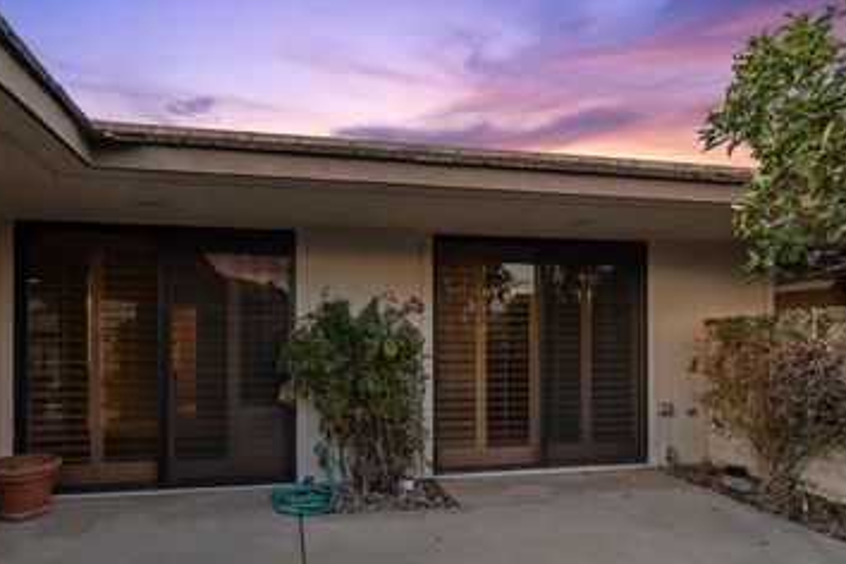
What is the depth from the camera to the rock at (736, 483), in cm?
508.4
